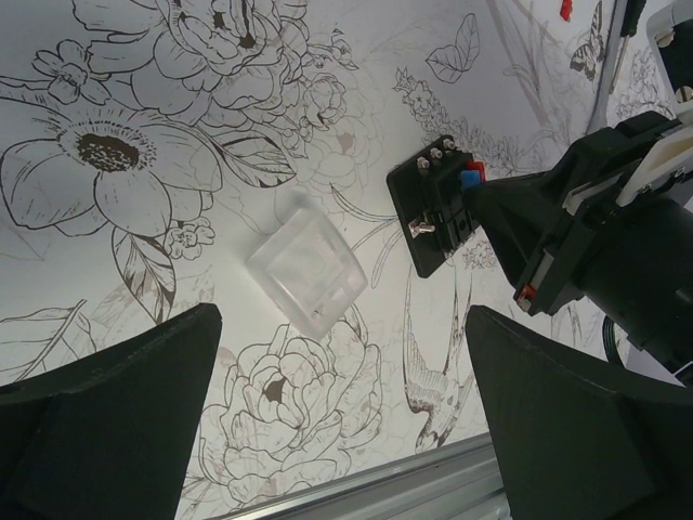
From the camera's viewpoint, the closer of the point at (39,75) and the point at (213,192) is the point at (39,75).
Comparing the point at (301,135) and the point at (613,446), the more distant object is the point at (301,135).
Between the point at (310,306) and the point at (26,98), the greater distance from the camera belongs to the point at (310,306).
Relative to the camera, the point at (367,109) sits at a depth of 10.3 inches.
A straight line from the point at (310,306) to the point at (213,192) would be 3.0 inches long.
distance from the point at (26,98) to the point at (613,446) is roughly 8.1 inches
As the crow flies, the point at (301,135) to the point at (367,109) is 2.1 inches.
